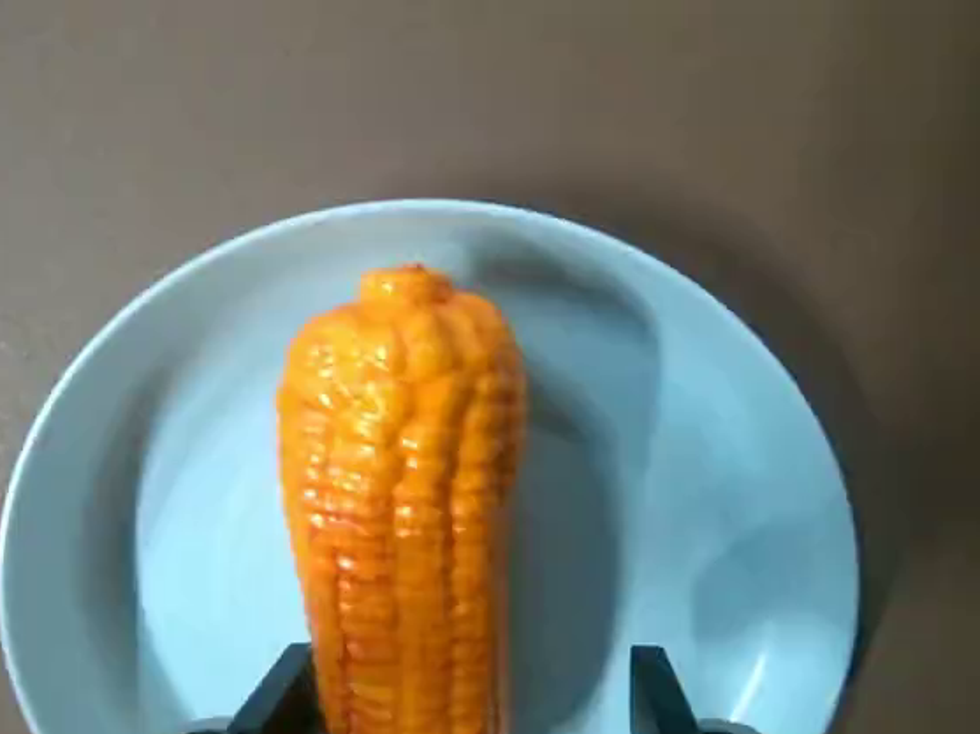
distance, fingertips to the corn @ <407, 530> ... 56 millimeters
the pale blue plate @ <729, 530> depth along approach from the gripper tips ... 12 millimeters
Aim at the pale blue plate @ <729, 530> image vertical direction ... Up
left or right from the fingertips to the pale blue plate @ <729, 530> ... Right
